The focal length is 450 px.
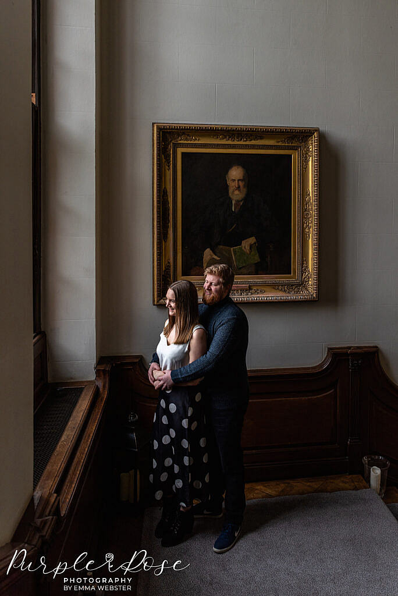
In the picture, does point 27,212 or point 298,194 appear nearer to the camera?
point 27,212

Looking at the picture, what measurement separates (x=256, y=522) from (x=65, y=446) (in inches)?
56.1

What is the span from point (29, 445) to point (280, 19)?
3.10 metres

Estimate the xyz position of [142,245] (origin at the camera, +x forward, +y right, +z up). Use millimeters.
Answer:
(3008, -376, 345)

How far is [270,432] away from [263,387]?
323 mm

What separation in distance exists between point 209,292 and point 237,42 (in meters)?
1.77

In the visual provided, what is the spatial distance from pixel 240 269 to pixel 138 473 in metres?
1.45

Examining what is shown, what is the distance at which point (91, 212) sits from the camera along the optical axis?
8.68 feet

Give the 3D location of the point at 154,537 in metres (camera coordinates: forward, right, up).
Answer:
(2.48, -0.24, -1.31)

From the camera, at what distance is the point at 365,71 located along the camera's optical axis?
316 cm

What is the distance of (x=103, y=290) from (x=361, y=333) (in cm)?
184

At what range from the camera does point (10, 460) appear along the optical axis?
1.02 meters

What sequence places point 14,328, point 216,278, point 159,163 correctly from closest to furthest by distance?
point 14,328, point 216,278, point 159,163

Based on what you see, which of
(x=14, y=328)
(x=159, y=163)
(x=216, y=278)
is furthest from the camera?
(x=159, y=163)

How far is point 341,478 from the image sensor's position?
10.5ft

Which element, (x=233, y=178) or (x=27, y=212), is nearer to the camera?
(x=27, y=212)

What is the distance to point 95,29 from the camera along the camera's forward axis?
2613 millimetres

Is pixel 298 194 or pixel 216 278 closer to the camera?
pixel 216 278

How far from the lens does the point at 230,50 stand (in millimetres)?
3016

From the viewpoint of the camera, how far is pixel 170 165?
2975mm

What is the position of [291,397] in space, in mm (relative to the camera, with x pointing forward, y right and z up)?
(3201, 654, -704)

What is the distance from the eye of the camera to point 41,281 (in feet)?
8.52

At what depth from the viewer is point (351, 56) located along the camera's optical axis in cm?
313
